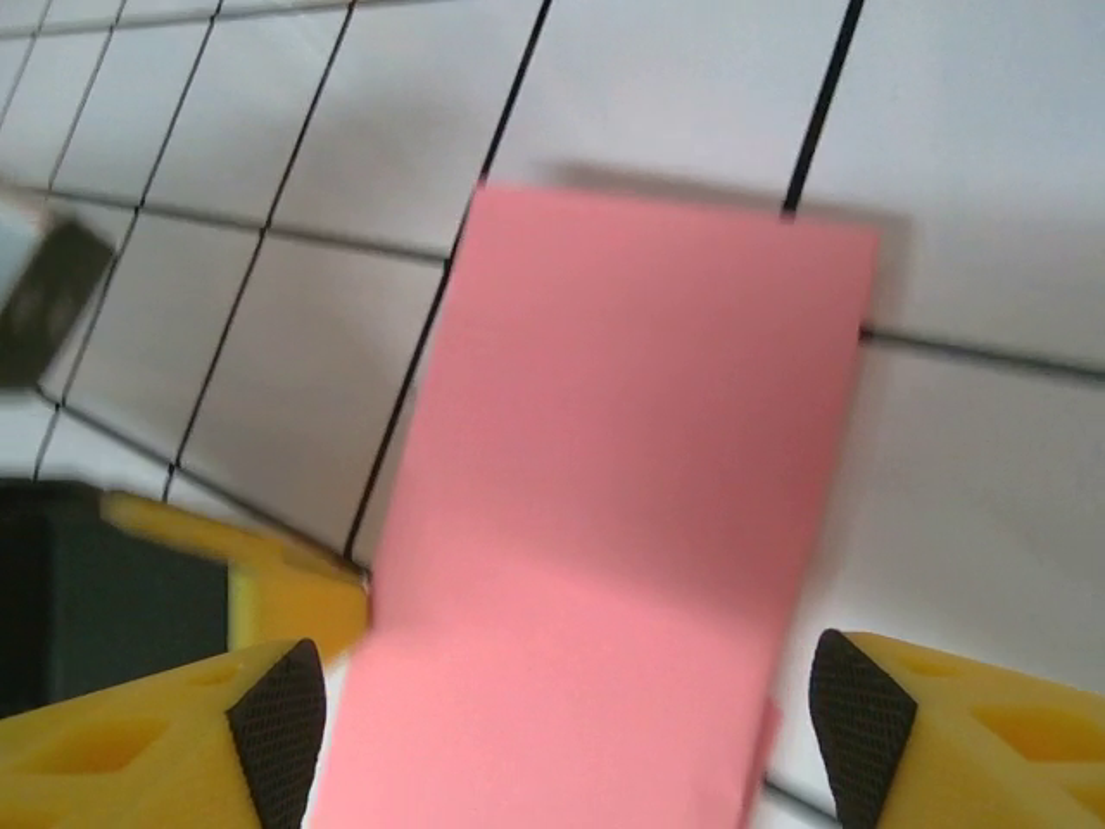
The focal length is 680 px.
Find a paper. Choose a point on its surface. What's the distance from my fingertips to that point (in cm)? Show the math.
Where the fingertips would meet: pixel (567, 673), depth ~ 9.3 cm
Paper: pixel (618, 458), depth ~ 16.9 cm
Ahead = object depth - fingertip depth = 16.9 - 9.3 = 7.6 cm
Right of the fingertips ~ 1.5 cm
Down from the fingertips ~ -2.5 cm
Distance = sqrt(ahead**2 + right**2 + down**2) = sqrt(7.6**2 + 1.5**2 + (-2.5)**2) = 8.1 cm
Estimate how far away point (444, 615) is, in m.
0.18
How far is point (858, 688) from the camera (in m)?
0.08
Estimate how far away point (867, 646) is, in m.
0.08
